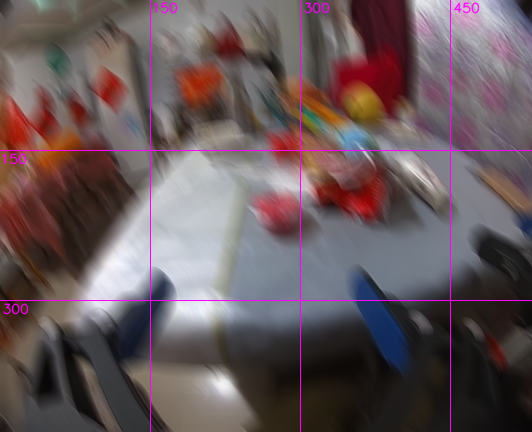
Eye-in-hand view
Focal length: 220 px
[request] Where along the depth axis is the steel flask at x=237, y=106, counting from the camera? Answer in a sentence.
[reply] It's 54.5 cm away.
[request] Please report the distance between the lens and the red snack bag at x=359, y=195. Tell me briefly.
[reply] 25.4 cm or so.
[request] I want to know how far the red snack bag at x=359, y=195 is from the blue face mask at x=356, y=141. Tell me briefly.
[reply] Somewhere around 6.7 cm.
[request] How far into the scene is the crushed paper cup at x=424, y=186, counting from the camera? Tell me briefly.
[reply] Roughly 23.2 cm.
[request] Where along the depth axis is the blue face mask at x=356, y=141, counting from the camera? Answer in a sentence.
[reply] I'd say 22.3 cm.
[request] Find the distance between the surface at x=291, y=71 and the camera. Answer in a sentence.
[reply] I'd say 202.8 cm.
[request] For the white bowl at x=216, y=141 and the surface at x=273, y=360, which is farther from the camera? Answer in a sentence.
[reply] My answer is the white bowl at x=216, y=141.
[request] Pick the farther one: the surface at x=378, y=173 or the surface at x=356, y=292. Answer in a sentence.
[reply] That would be the surface at x=378, y=173.
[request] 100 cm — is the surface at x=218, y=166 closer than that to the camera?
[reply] Yes
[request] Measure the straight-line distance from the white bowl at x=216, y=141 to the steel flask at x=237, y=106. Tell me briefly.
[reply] Just about 17.6 cm.
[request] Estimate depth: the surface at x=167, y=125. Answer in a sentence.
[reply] Its depth is about 192.8 cm.
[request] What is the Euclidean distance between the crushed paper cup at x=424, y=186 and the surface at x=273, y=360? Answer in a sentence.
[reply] I'd say 27.1 cm.
